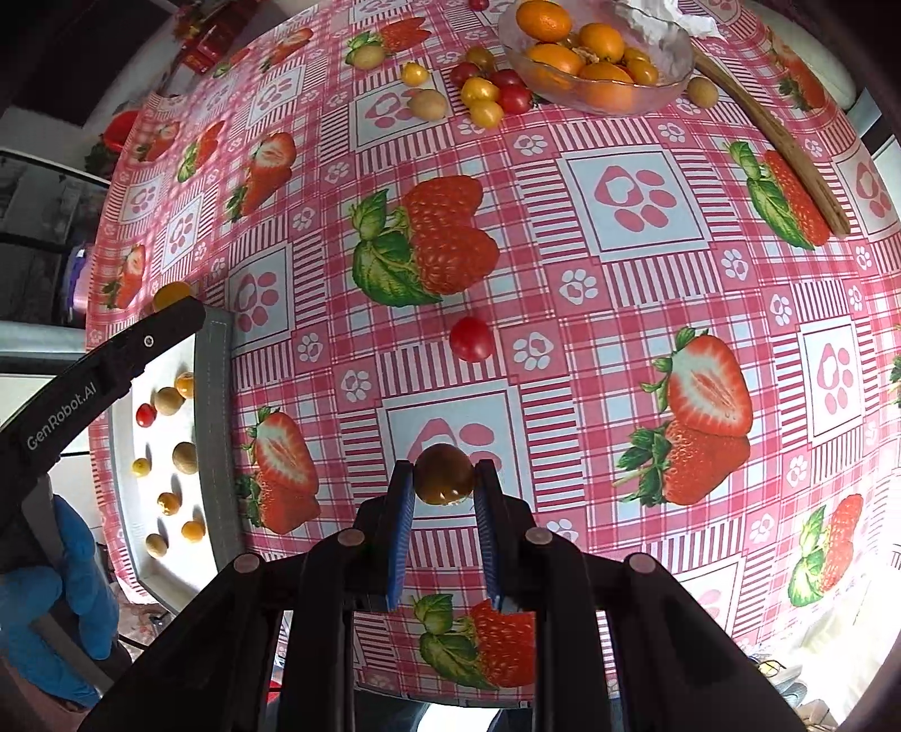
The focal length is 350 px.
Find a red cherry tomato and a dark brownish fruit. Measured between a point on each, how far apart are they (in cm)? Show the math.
Red cherry tomato: pixel (471, 337), depth ≈ 15.6 cm
Dark brownish fruit: pixel (442, 471), depth ≈ 12.2 cm
Gap across the image ≈ 5.5 cm
Depth gap = 15.6 − 12.2 = 3.4 cm
Total distance = √(gap across the image² + depth gap²) = √(5.5² + 3.4²) = 6.5 cm
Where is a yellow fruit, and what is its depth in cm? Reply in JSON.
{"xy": [477, 90], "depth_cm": 15.4}
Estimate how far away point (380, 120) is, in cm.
19.3
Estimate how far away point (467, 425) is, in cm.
17.3
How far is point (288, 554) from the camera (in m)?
0.206
